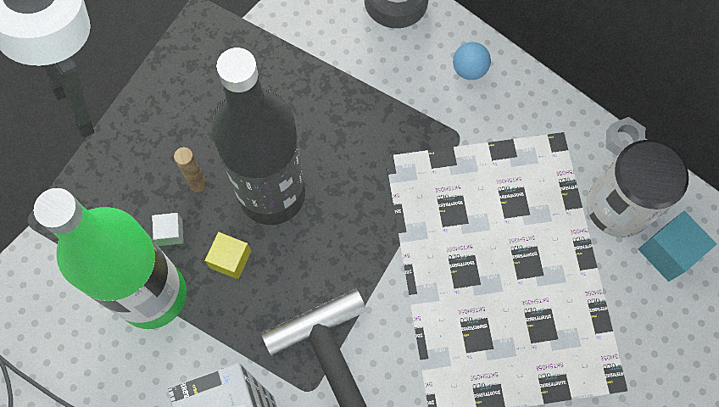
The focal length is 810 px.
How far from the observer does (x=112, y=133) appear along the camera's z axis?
0.93 m

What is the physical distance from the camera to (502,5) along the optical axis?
4.070 feet

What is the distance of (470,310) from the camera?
0.87 meters

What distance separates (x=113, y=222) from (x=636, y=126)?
0.59 meters

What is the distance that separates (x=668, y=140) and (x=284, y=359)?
70.3cm

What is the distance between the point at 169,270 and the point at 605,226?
466mm

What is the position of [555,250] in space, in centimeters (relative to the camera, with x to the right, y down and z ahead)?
(21.7, 5.2, 89.1)

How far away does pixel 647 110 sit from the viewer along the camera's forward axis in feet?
3.91

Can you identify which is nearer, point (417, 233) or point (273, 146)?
point (273, 146)

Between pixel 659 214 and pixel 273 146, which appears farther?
pixel 659 214

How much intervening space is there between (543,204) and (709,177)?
0.44 metres

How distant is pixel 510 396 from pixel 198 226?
38.3 centimetres

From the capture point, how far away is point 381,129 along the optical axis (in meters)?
0.93

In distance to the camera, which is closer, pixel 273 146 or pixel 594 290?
pixel 273 146

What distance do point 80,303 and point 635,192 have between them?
0.59m

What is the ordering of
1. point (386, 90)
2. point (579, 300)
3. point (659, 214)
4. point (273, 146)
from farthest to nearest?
point (386, 90), point (579, 300), point (659, 214), point (273, 146)

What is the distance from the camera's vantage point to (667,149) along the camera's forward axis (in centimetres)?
81.3

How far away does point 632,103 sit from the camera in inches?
47.37

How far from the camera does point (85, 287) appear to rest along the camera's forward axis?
2.222 feet

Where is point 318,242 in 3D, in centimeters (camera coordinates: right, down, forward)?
(-4.5, 4.3, 89.1)

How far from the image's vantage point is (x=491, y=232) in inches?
35.29

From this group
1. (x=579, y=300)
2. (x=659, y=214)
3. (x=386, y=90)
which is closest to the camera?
(x=659, y=214)

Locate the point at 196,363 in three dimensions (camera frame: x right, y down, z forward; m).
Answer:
(-0.172, 0.168, 0.849)
